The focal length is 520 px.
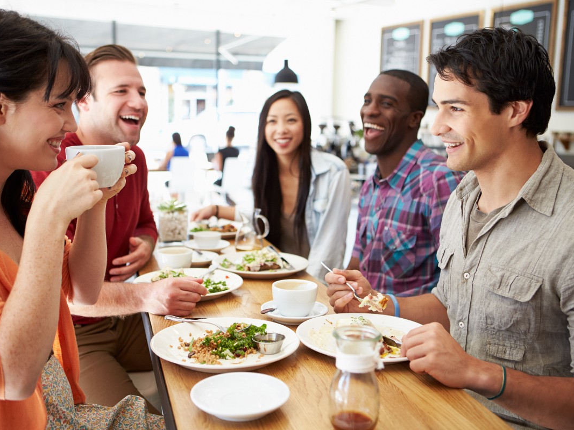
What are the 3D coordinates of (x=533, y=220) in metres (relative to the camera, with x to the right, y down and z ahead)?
(0.65, 0.01, 1.38)

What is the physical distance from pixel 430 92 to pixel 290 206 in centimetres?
444

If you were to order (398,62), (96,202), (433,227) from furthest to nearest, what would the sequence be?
(398,62)
(433,227)
(96,202)

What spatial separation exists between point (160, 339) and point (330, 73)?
27.6ft

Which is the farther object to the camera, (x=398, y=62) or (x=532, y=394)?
(x=398, y=62)

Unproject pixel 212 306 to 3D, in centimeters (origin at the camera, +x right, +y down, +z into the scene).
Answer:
(-24, 29, 167)

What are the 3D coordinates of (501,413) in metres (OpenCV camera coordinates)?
(0.57, 0.53, 1.39)

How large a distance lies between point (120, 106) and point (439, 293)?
159 centimetres

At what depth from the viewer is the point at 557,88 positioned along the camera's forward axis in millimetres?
5226

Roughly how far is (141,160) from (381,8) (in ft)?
21.1

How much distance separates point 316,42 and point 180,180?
411 centimetres

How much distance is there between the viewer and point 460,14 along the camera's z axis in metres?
6.55

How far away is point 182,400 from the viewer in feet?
3.47

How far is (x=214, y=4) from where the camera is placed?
26.3ft

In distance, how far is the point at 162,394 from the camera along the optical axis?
114 centimetres

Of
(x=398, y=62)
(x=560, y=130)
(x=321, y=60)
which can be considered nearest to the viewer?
(x=560, y=130)

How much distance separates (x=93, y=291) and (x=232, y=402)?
0.70m

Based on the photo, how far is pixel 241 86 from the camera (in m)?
9.08

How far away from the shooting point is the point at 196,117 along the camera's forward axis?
348 inches

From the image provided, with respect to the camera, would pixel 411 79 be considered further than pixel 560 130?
No

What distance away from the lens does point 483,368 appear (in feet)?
3.86

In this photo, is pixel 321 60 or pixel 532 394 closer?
pixel 532 394

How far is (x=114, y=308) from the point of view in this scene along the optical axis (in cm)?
166
